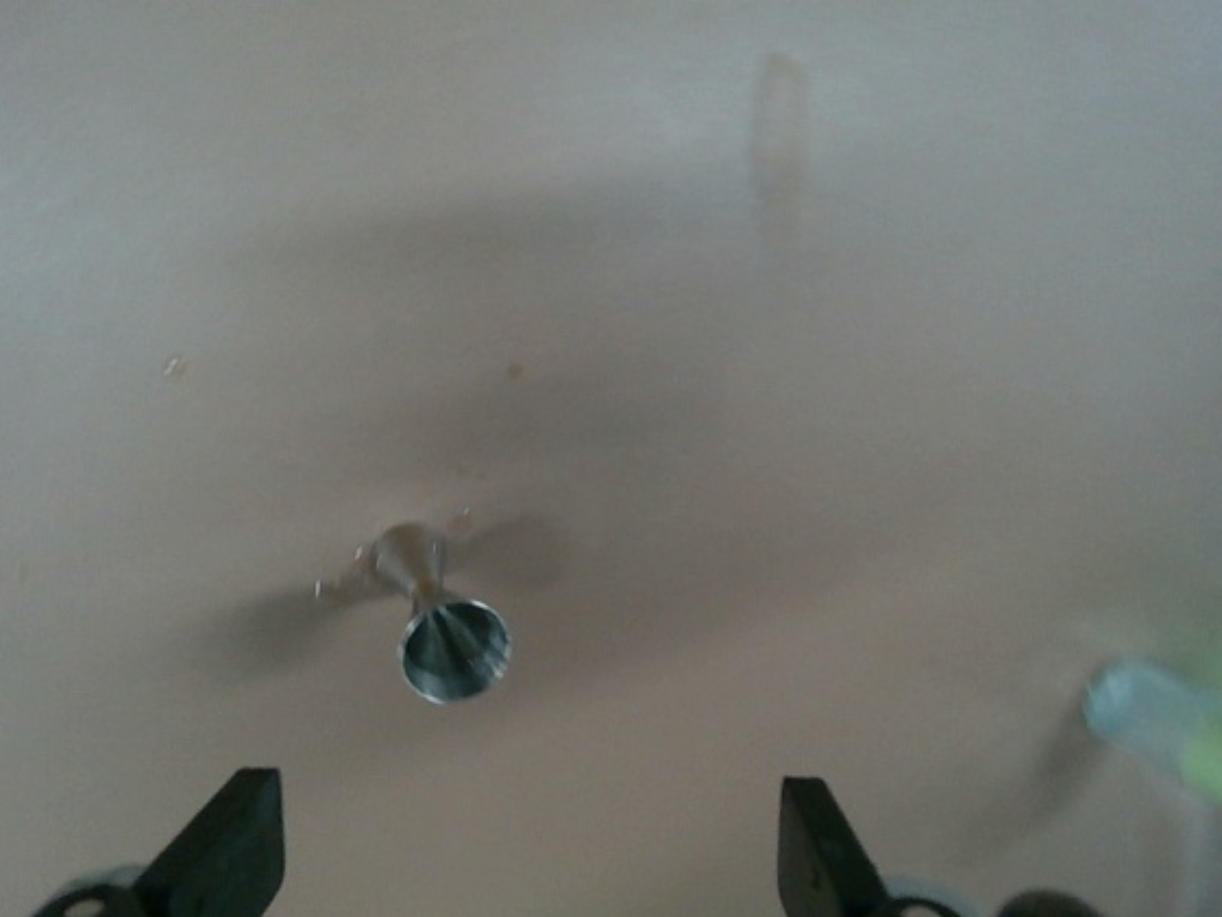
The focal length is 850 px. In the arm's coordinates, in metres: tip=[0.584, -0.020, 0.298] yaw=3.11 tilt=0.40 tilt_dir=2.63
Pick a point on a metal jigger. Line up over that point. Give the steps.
Metal jigger: at (454, 650)
Going straight down, the gripper lands at: (356, 476)
Error right in the image ≈ 0.025 m
Error up in the image ≈ -0.057 m
Image right, in the arm's axes = (cos(yaw), sin(yaw)) = (cos(3.11), sin(3.11)) = (-1.000, 0.032)
Image up, in the arm's axes = (-sin(yaw), cos(yaw)) = (-0.032, -1.000)
Move = error right × image right + error up × image up = 0.025 × (-1.000, 0.032) + (-0.057) × (-0.032, -1.000) = (-0.023, 0.058) m
Target = tip + move = (0.584, -0.020) + (-0.023, 0.058) = (0.561, 0.038) m
Distance to move = √((-0.023)² + 0.058²) = 0.062 m
Lined up before the move (within 0.02 m)? 0.062 ≥ 0.02, so no
